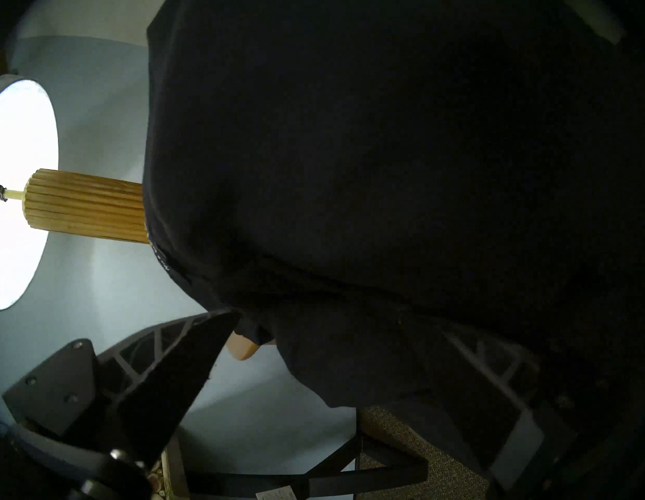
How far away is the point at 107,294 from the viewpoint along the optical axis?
0.668 m

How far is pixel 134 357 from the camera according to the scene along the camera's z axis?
0.222 feet

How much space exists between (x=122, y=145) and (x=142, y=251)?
39.3 centimetres

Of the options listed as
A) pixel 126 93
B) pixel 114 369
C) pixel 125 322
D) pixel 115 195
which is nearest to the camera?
pixel 114 369

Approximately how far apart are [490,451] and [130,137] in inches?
44.21

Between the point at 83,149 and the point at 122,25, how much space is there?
546mm

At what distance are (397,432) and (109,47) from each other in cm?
190.4

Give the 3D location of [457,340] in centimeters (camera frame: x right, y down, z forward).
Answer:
(4.3, 2.9, 7.7)

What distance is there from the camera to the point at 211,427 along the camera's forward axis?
752mm

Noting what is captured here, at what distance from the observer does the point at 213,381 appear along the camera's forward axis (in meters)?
0.788

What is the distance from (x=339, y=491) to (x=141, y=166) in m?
1.256

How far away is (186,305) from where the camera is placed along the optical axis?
785 mm

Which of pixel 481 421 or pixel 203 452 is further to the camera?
pixel 203 452

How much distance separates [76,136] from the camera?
26.91 inches

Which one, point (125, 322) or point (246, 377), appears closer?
point (125, 322)

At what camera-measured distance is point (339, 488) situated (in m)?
0.680

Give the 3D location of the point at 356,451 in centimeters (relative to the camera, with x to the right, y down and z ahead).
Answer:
(13.7, 80.2, 92.2)

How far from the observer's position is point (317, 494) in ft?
2.182

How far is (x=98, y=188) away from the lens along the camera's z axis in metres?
0.393

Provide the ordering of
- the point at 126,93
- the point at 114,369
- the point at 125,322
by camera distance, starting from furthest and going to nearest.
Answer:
1. the point at 126,93
2. the point at 125,322
3. the point at 114,369

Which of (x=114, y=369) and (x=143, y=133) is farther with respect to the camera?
(x=143, y=133)

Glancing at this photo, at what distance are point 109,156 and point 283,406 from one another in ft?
3.541

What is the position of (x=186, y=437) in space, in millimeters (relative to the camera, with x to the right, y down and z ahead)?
(-434, 603, 705)
